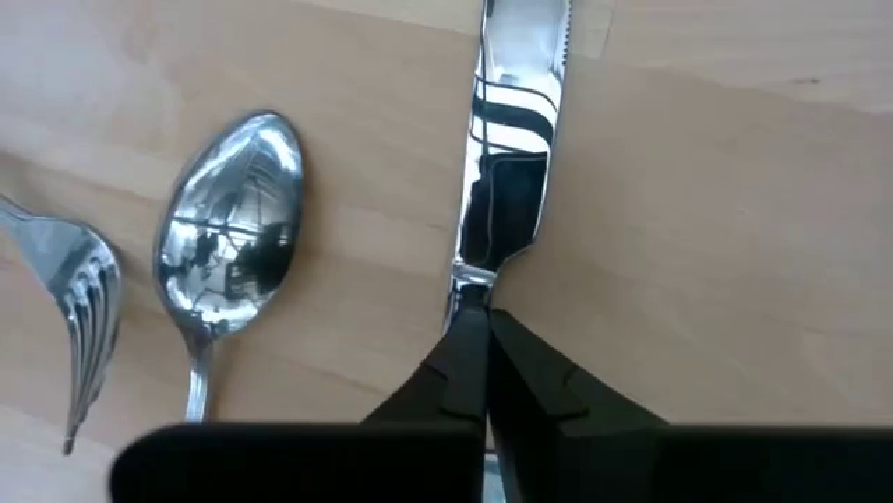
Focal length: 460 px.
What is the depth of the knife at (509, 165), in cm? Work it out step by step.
Real size ≈ 1.7 cm
Endpoints: (465, 160), (548, 170)
Size in pixels = √((548 − 465)² + (170 − 160)²) = 84 px
Distance from the camera = focal length × real size / size in pixels = 460 × 1.7 / 84 = 9.3 cm
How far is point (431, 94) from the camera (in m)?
0.10
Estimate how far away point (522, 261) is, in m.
0.10
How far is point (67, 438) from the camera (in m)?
0.12
